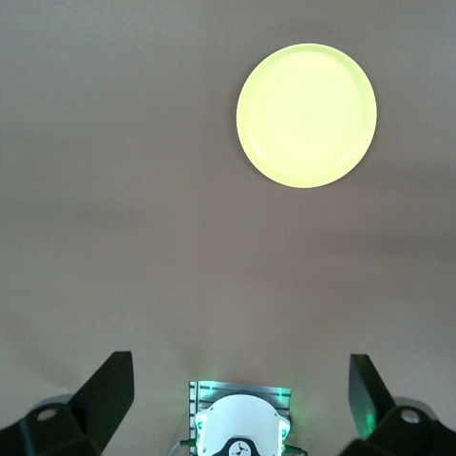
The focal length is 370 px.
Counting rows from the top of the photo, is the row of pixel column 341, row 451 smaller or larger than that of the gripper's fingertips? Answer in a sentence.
The row number is larger for pixel column 341, row 451.
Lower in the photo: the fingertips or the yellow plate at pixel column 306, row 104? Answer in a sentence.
The fingertips are lower in the photo.
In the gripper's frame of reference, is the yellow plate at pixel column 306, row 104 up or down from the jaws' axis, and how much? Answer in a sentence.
The gripper should go 18.7 cm up.
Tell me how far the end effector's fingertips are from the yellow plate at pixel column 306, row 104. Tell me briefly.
Looks like 40.2 cm.
